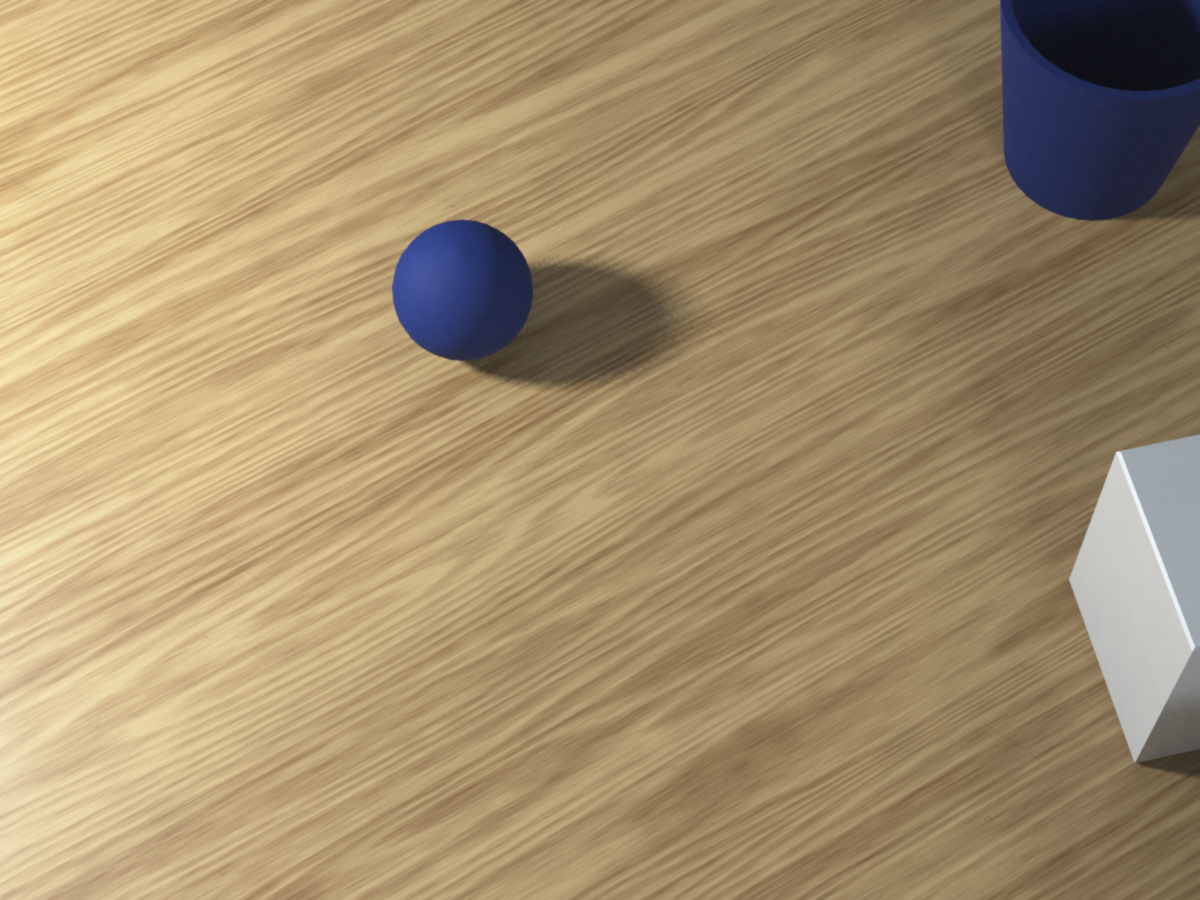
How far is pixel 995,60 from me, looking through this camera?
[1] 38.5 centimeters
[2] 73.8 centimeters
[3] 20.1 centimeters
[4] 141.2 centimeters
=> 2
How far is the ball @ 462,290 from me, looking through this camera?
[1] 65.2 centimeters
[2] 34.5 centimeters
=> 1
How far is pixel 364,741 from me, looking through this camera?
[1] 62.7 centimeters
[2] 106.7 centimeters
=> 1
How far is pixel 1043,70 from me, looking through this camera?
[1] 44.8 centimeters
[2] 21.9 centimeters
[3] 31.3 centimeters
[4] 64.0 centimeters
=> 4
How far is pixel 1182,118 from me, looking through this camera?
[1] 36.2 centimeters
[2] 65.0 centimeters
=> 2
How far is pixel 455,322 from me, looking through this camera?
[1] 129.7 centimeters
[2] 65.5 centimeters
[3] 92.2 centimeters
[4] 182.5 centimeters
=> 2
